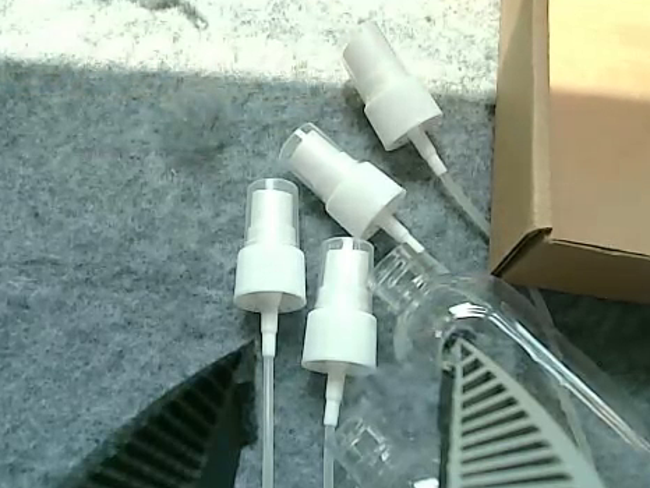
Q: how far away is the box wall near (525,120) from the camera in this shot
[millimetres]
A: 196
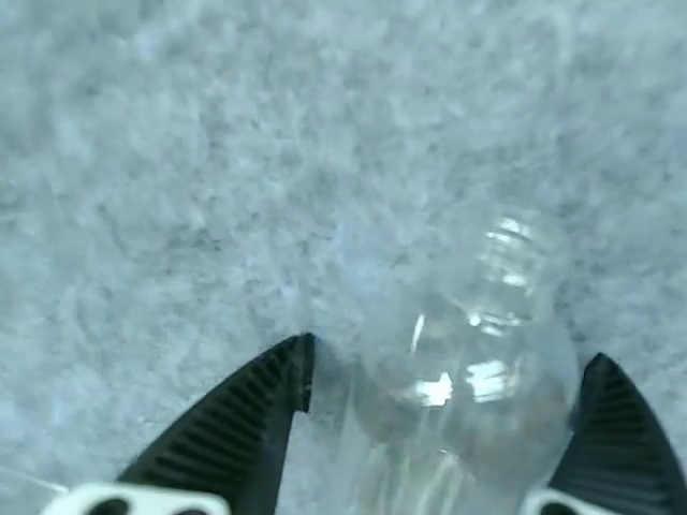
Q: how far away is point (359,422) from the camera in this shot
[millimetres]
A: 121
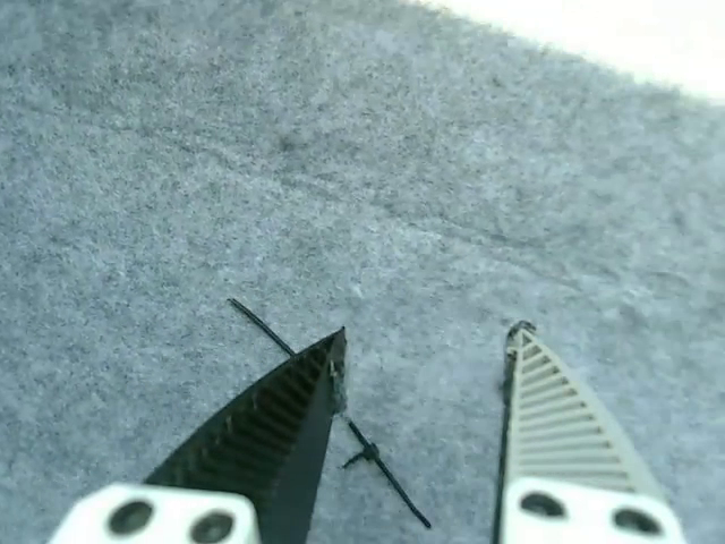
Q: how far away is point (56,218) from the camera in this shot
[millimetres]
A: 188
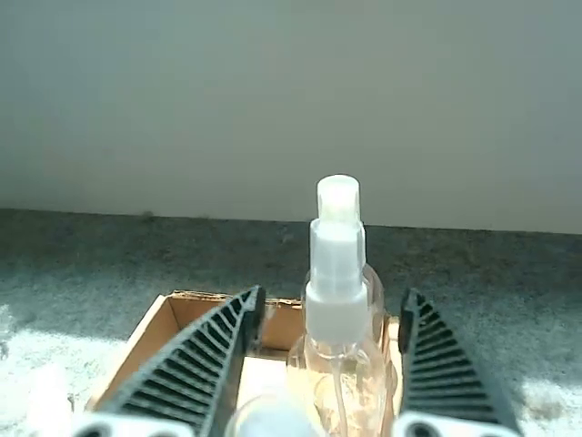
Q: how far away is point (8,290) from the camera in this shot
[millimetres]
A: 348
